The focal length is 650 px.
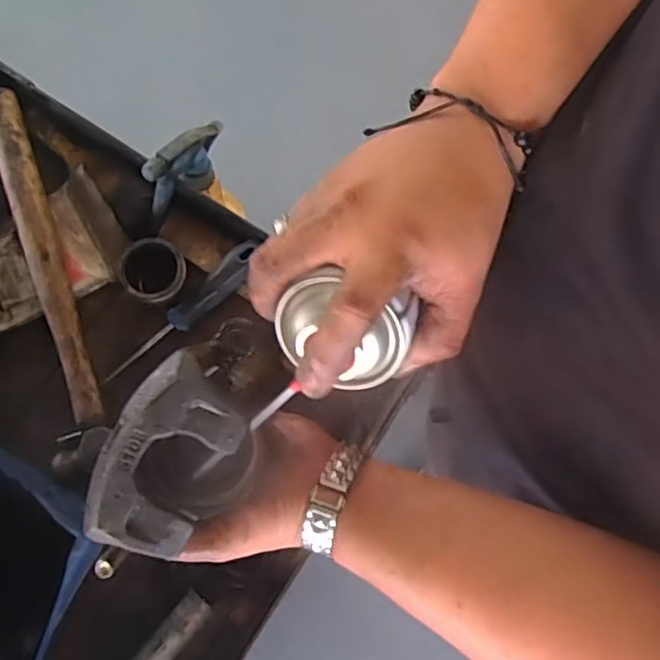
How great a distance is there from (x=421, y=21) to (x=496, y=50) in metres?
1.510

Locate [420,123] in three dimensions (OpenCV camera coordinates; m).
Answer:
(0.043, -0.099, 0.317)

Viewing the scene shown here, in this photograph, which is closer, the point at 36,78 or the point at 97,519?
the point at 97,519

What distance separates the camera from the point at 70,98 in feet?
5.366

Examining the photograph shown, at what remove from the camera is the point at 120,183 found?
1.774 ft

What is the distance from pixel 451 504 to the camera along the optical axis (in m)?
0.368

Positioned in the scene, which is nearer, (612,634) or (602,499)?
(612,634)

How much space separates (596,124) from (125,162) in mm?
389

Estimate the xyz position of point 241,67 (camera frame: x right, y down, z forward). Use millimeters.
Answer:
(-234, -688, 1704)

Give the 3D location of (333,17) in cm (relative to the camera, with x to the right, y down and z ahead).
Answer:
(0.7, -79.7, 167.0)

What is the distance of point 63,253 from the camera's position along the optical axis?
52.7 cm

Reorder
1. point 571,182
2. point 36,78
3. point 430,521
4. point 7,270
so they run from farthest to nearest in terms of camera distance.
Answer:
point 36,78, point 7,270, point 430,521, point 571,182

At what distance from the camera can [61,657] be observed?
48.1 cm

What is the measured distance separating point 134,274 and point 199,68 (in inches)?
52.59

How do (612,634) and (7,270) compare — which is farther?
(7,270)

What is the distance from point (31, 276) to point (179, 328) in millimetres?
131

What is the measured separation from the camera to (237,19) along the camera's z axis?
167.1 cm

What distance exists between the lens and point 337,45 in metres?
1.688

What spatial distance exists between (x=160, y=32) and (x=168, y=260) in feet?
4.439

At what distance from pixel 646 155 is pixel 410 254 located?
0.095 meters

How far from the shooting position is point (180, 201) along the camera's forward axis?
545mm

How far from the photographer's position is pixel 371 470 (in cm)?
39.8

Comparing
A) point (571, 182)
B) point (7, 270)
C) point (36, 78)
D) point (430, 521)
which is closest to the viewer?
point (571, 182)
